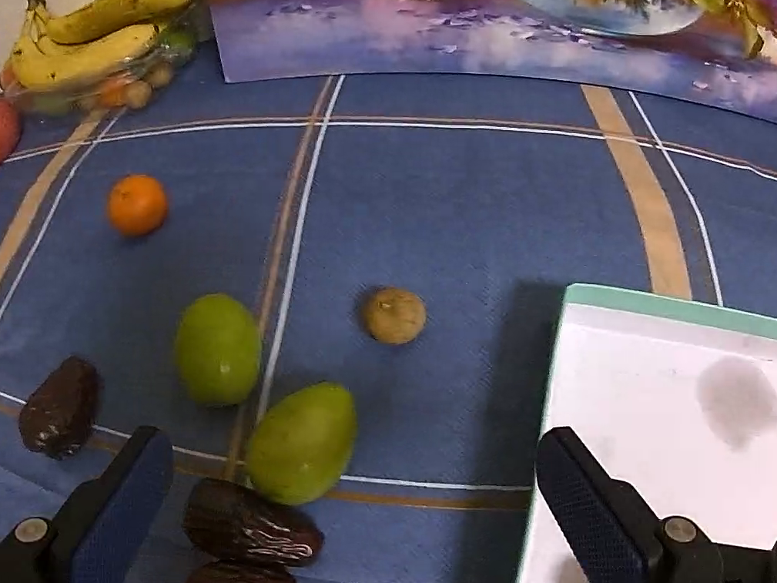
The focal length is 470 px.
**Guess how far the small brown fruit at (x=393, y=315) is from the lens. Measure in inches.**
8.0

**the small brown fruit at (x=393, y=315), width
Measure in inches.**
1.1

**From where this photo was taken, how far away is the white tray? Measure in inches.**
6.5

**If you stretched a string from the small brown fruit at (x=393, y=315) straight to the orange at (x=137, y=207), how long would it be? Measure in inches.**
6.6

